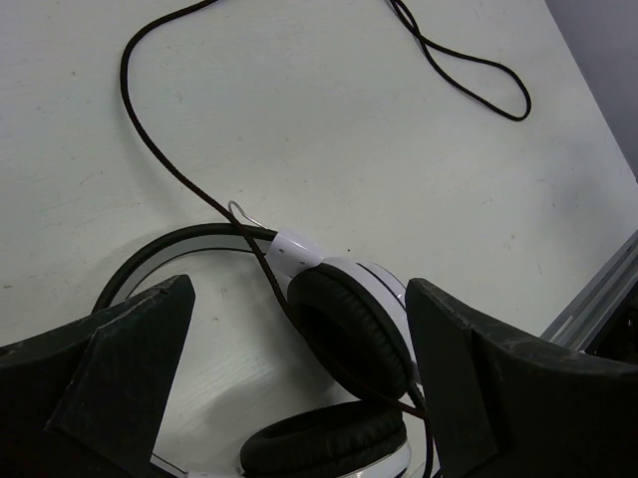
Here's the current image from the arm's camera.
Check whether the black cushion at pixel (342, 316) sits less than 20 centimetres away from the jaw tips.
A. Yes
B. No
A.
